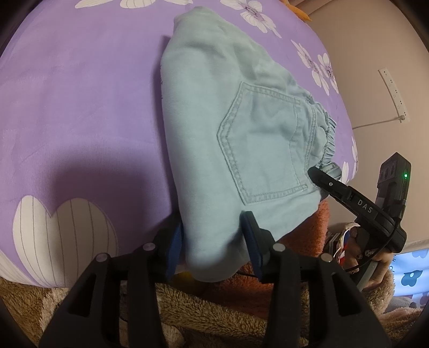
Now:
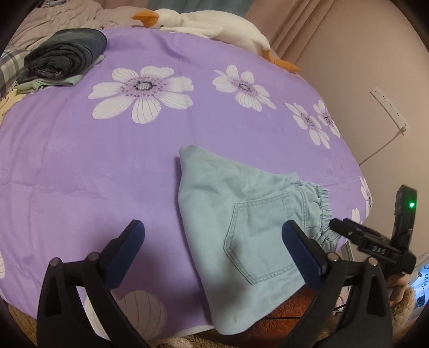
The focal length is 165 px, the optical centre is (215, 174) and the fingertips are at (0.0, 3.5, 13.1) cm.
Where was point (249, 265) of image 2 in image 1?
[246, 173]
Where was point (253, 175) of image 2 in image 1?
[267, 61]
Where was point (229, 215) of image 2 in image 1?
[233, 91]
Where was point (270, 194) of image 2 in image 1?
[282, 91]
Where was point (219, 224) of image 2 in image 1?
[217, 99]
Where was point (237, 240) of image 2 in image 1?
[236, 131]
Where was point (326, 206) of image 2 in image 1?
[332, 139]
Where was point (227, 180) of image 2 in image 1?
[236, 49]
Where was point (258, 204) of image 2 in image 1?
[268, 95]
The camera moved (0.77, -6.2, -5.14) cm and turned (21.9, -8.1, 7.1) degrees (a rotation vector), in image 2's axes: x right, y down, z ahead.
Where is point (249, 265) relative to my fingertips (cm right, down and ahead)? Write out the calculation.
In image 1: (246, 173)
Lens distortion: too large to triangulate
Depth ≈ 16.5 cm
Right of the camera ≈ 3.9 cm
Down from the camera ≈ 10.4 cm
From the fingertips = (right, down, depth) − fingertips = (3.9, 10.4, 16.5) − (0.0, 3.5, 13.1) = (3.9, 6.9, 3.4) cm
Would the fingertips close on that exact spot? no
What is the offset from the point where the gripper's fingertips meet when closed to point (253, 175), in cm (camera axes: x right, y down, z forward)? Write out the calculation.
In image 1: (267, 61)
Lens distortion: too large to triangulate
Depth ≈ 19.9 cm
Right of the camera = (x − centre x) × depth ÷ focal length = (253 − 215) × 19.9 ÷ 165 = 4.6 cm
Down from the camera = (y − centre y) × depth ÷ focal length = (175 − 174) × 19.9 ÷ 165 = 0.1 cm
From the fingertips = (right, down, depth) − fingertips = (4.6, 0.1, 19.9) − (0.0, 3.5, 13.1) = (4.6, -3.4, 6.8) cm
Would the fingertips close on that exact spot? no
